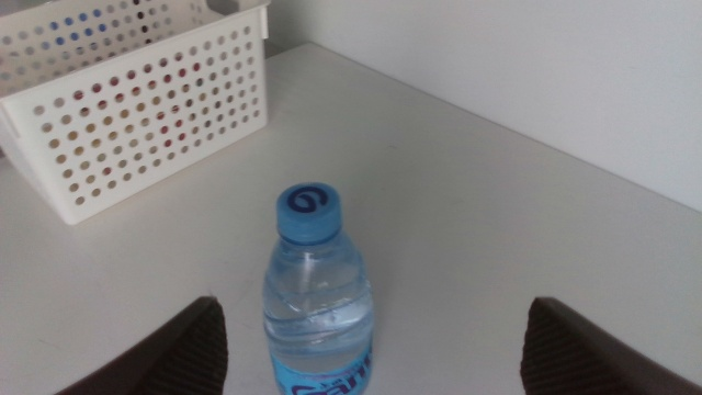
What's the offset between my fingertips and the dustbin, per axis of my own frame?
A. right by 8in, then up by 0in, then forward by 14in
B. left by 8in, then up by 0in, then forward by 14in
B. left by 8in, then up by 0in, then forward by 14in
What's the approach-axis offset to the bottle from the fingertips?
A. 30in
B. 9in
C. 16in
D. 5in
D. 5in
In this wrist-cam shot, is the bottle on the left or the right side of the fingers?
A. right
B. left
B. left
